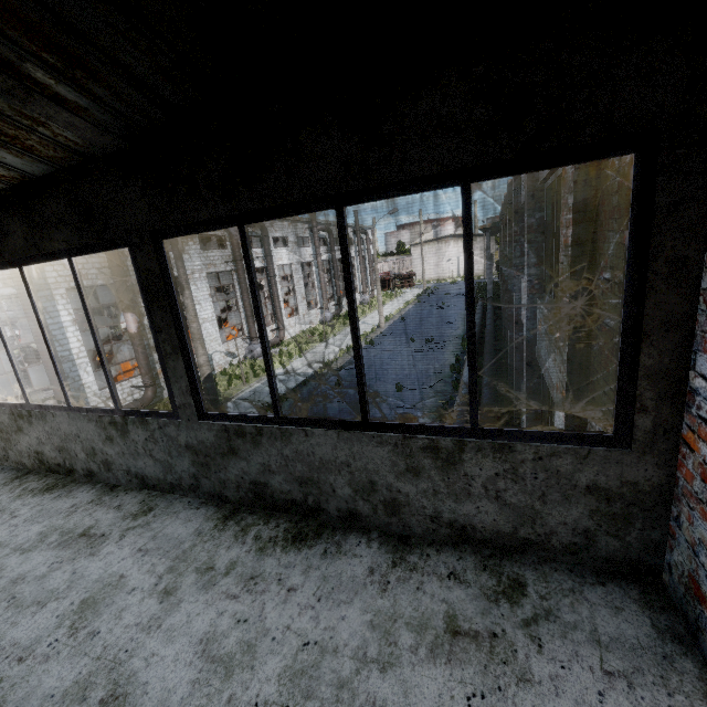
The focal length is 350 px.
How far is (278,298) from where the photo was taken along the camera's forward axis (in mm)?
30438

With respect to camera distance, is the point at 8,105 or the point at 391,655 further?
the point at 8,105

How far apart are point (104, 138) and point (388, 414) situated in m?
13.9

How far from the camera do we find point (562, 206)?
11.7 ft

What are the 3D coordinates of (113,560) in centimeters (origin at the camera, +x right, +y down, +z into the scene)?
(-181, 156, 267)

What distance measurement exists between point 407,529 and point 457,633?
28.8 inches

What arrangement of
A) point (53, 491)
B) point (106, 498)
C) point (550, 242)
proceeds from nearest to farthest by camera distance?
point (106, 498), point (53, 491), point (550, 242)

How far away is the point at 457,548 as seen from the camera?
2.39m

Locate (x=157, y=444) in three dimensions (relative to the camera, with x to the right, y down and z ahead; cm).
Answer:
(-181, 84, 327)

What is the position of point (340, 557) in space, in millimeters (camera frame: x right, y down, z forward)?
(-88, 1408, 2441)

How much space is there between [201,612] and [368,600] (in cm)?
103

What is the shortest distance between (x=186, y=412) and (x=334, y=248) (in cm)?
4047

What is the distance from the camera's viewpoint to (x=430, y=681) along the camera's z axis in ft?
5.51

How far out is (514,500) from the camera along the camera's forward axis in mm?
2199

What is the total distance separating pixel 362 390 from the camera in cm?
238

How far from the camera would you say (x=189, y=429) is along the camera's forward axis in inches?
120

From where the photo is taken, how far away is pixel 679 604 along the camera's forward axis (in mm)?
1831

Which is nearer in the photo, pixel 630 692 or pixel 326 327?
pixel 630 692

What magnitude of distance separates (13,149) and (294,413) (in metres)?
14.7

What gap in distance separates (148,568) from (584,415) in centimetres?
407

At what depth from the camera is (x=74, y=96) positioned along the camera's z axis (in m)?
2.01

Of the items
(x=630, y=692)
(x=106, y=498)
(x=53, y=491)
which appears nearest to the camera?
(x=630, y=692)
